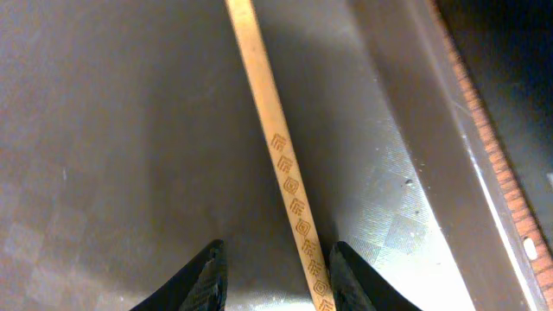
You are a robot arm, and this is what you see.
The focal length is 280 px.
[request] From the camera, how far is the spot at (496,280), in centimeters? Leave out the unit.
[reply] 8.3
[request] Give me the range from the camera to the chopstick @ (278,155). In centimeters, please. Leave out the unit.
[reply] 8.4
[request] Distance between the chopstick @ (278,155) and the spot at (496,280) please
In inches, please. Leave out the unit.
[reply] 3.0
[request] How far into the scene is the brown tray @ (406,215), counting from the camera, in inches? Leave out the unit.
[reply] 3.4
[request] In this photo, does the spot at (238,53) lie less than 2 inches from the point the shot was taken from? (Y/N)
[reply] N.
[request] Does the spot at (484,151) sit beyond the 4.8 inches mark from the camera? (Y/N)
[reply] N.
